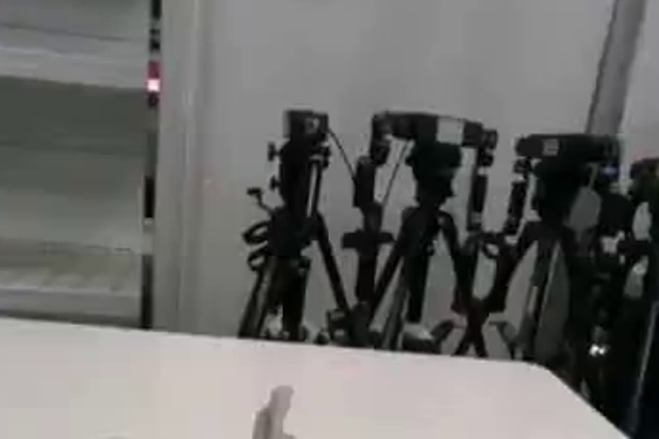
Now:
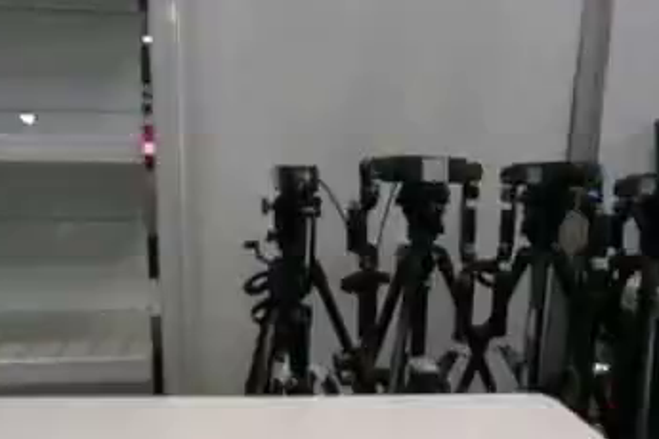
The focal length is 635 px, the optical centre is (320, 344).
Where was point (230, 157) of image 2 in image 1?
[241, 100]
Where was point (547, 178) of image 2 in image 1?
[563, 151]
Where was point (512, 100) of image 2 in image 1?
[537, 69]
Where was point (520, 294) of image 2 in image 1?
[523, 271]
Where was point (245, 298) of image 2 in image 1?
[243, 246]
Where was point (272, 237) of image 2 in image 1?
[275, 185]
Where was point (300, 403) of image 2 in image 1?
[286, 350]
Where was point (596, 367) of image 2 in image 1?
[593, 351]
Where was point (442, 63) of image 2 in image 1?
[469, 24]
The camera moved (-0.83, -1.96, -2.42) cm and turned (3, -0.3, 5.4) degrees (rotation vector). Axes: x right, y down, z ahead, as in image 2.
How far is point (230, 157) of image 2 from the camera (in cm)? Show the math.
Match in image 1: (241, 100)
Lens distortion: small
With the camera's turn undone = (241, 100) rotated by (-3, 0.3, -5.4) degrees = (225, 146)
Parallax in y = 146 - 157 = -11 px
Pixels from centre = 146 - 344 = -198 px
Depth = (focal length · move down - pixels from centre · move ahead) / parallax = (635 · (-1.96) - (-198) · (-2.42)) / (-11) = (-1244.6 - 479.16) / (-11) = -1723.76 / (-11) = 156.7 cm
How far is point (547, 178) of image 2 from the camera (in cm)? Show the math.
Match in image 1: (563, 151)
Lens distortion: small
With the camera's turn undone = (563, 151) rotated by (-3, 0.3, -5.4) degrees = (546, 165)
Parallax in y = 165 - 178 = -13 px
Pixels from centre = 165 - 344 = -179 px
Depth = (focal length · move down - pixels from centre · move ahead) / parallax = (635 · (-1.96) - (-179) · (-2.42)) / (-13) = (-1244.6 - 433.18) / (-13) = -1677.78 / (-13) = 129.1 cm
